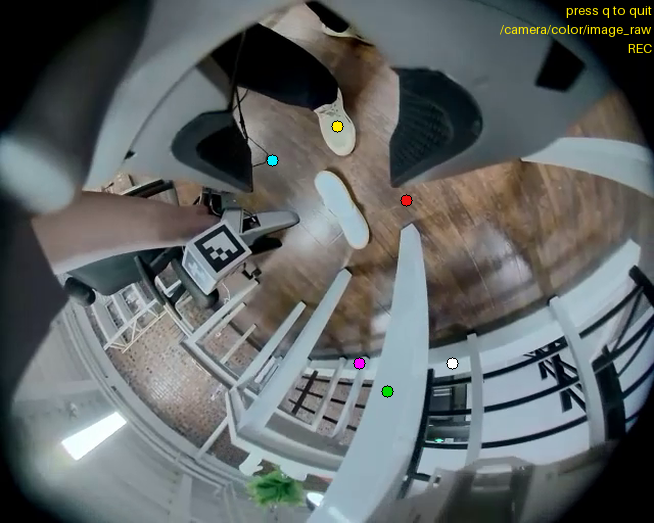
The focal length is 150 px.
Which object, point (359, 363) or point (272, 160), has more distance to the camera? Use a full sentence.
Ranking point (359, 363) and point (272, 160) by depth, the farther comes out as point (359, 363).
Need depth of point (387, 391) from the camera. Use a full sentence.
The depth at point (387, 391) is 0.145 m.
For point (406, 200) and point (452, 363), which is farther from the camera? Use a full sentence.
Out of point (406, 200) and point (452, 363), the one further from the camera is point (452, 363).
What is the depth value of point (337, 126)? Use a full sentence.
Measured from the camera, point (337, 126) is 0.439 m away.
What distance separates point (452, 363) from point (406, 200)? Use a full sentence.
A string stretched from point (452, 363) to point (406, 200) would measure 1.003 m.
